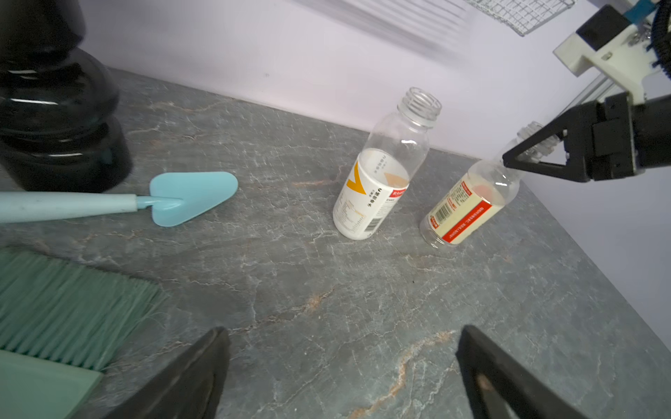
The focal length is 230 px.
[request] Depth reading at pixel x=411, y=81? Tell me briefly.
[reply] 52 centimeters from the camera.
[request] Report the depth value at pixel x=257, y=328. Answer in a sentence.
[reply] I'd estimate 22 centimeters.
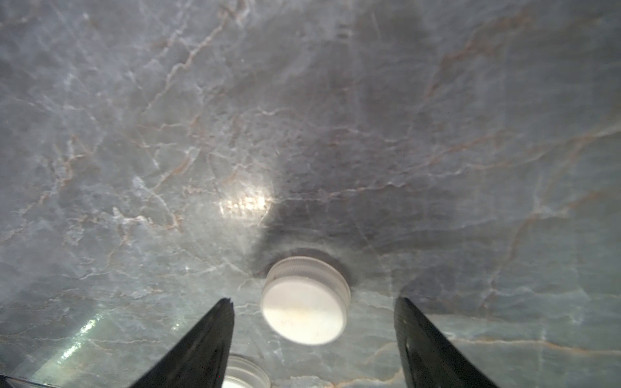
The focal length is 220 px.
[request] Depth reading at pixel x=62, y=107? Tell me briefly.
[reply] 9 centimeters from the camera.
[request] Report the depth value at pixel x=74, y=304. Answer in a sentence.
[reply] I'd estimate 15 centimeters.
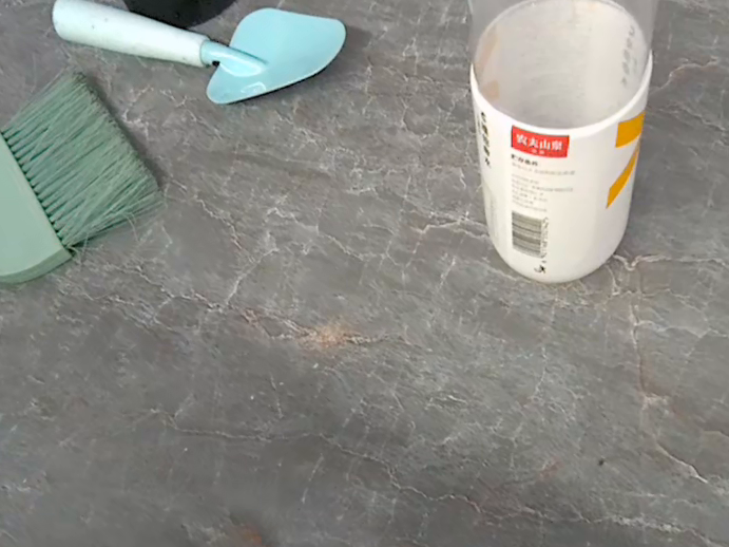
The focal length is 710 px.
[request] Depth reading at pixel x=610, y=432? Tell me briefly.
[reply] 30 centimeters from the camera.
[request] Report the depth value at pixel x=2, y=117. Answer in a sentence.
[reply] I'd estimate 50 centimeters.
